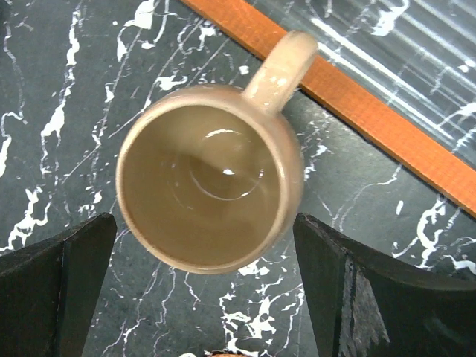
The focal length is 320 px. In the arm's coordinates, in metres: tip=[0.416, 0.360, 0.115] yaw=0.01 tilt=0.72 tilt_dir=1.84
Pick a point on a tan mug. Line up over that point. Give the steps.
Tan mug: at (210, 167)
Spot straight below the gripper: (230, 187)
Offset right in the image: about -0.014 m
Offset up in the image: about 0.014 m
Image right, in the arm's axes = (cos(yaw), sin(yaw)) = (cos(0.01), sin(0.01)) = (1.000, 0.010)
Image up, in the arm's axes = (-sin(yaw), cos(yaw)) = (-0.010, 1.000)
Move = offset right * image right + offset up * image up = -0.014 * (1.000, 0.010) + 0.014 * (-0.010, 1.000) = (-0.014, 0.014) m
New position = tip + move = (0.416, 0.360) + (-0.014, 0.014) = (0.402, 0.374) m
Distance to move = sqrt((-0.014)^2 + 0.014^2) = 0.01980 m
Already lined up (within 0.02 m)? 0.01980 < 0.02, so yes
